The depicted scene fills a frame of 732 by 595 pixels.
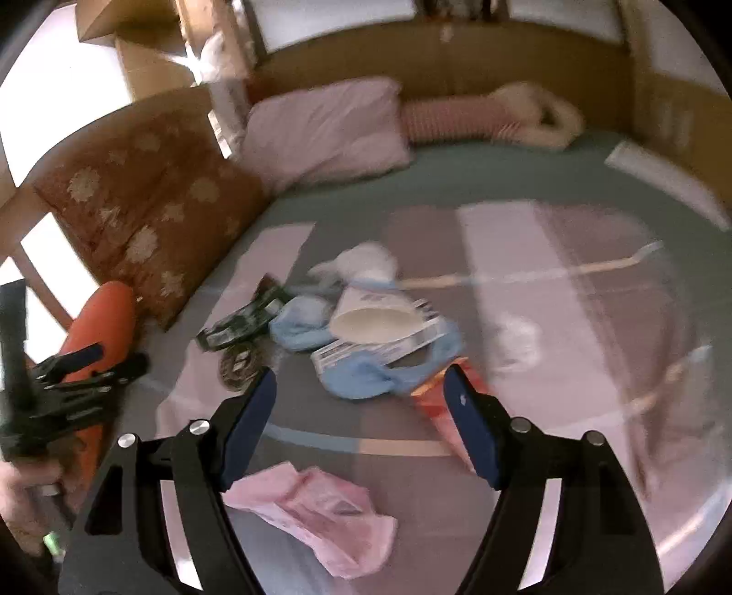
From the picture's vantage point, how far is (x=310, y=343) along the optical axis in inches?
12.04

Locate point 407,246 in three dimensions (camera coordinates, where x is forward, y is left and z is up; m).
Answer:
(0.418, -0.068, 0.078)

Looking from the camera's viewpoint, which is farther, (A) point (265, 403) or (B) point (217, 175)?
(B) point (217, 175)

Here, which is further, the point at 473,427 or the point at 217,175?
the point at 217,175

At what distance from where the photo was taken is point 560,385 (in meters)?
0.21

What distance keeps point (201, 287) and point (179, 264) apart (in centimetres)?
6.9

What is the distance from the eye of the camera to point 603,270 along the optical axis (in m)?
0.29

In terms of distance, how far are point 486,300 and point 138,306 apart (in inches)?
23.34

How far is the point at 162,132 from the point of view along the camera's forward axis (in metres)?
0.45

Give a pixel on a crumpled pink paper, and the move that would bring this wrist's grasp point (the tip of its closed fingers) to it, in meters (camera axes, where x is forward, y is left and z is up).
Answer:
(320, 513), offset (0.029, 0.031, -0.118)

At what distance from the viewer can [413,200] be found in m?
0.52

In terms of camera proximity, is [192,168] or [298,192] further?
[298,192]

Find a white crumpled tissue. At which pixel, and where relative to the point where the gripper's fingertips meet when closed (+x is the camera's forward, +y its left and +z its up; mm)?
(517, 339), offset (134, -162, -7)

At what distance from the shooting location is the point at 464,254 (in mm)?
377

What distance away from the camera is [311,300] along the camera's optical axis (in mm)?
324

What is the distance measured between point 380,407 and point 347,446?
0.05m

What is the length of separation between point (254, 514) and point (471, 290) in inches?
13.52

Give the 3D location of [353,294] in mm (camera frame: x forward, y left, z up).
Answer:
(289, 9, 3)

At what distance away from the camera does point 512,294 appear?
0.31 metres
